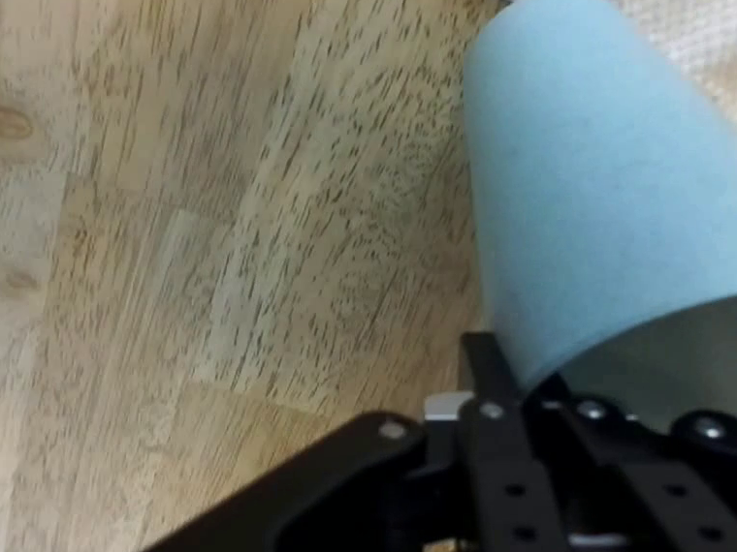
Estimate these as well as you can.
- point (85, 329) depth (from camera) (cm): 31
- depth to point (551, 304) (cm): 14
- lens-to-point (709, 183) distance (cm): 14
